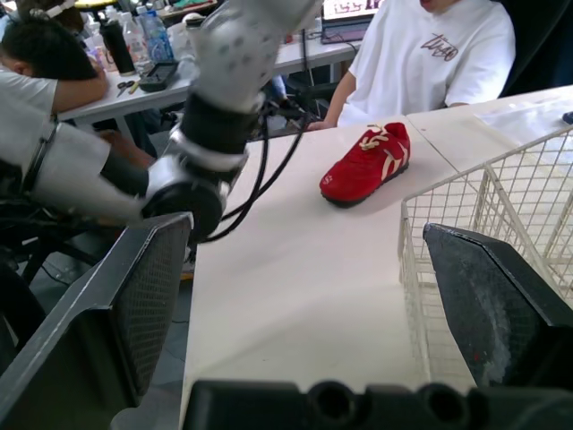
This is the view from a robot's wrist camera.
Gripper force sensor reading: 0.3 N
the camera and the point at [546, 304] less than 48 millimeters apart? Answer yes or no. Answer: no
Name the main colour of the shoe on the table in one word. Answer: Red
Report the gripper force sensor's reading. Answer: 0.3 N
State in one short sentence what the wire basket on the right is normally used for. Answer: It is used for holding or storing items.
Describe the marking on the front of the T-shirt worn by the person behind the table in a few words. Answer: Dark, script-style lettering
